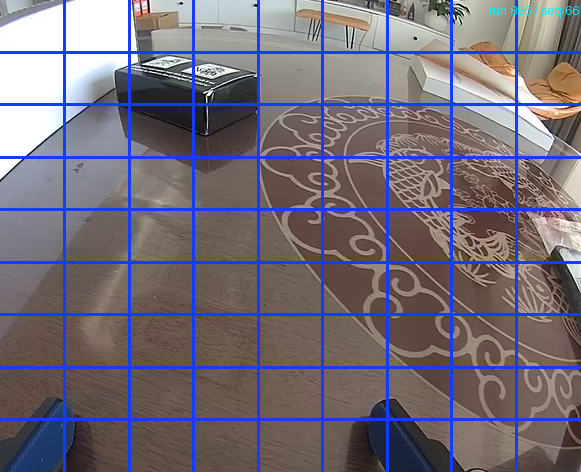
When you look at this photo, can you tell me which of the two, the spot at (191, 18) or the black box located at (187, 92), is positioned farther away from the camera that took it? the spot at (191, 18)
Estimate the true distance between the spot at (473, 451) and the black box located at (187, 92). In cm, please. around 24.8 cm
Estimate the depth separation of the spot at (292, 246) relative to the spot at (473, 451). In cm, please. around 5.7 cm
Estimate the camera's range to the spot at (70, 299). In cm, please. around 12.5 cm
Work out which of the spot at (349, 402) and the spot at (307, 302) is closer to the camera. the spot at (349, 402)
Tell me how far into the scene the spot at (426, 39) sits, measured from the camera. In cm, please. around 224.7 cm
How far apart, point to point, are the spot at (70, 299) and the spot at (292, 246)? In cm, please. around 10.2 cm
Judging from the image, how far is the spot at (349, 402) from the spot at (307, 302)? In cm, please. around 4.5 cm
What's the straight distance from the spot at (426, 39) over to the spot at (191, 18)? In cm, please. around 180.9 cm
